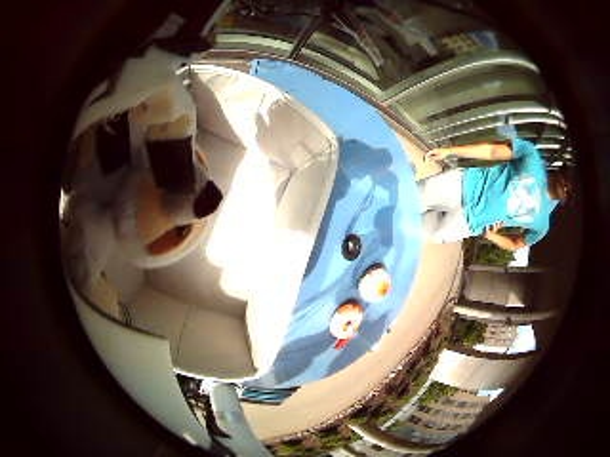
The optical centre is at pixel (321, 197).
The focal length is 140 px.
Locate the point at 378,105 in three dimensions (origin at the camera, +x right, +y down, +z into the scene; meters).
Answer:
(0.740, -1.294, 1.423)

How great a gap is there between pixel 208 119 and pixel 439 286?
5443 mm

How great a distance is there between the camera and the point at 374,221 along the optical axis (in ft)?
1.424

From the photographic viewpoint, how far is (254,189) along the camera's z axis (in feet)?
0.828

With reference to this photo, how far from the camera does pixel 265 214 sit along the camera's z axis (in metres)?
0.262

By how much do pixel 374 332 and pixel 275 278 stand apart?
0.581 meters

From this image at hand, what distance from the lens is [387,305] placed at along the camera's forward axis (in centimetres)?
48.9

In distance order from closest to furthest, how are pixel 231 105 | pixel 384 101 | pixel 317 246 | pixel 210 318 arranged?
pixel 231 105 → pixel 210 318 → pixel 317 246 → pixel 384 101

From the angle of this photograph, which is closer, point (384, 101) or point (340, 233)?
point (340, 233)

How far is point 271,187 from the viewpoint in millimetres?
267

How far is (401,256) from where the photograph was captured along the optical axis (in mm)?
524

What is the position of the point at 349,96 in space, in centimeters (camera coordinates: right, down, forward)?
(11.1, -40.2, 40.9)

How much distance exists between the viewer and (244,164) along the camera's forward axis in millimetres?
243

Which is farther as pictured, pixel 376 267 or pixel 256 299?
pixel 376 267

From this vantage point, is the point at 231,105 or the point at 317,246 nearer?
the point at 231,105

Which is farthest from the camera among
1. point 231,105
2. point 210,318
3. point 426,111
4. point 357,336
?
point 426,111

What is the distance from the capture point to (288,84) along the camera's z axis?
298 millimetres

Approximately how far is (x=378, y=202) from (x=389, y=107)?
1.900 meters

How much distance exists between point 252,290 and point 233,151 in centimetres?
26.4

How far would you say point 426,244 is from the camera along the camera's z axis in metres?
2.335

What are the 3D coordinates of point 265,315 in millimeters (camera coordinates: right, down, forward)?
(-69, 138, 157)

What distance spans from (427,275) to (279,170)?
11.973 feet

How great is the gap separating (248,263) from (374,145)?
505mm
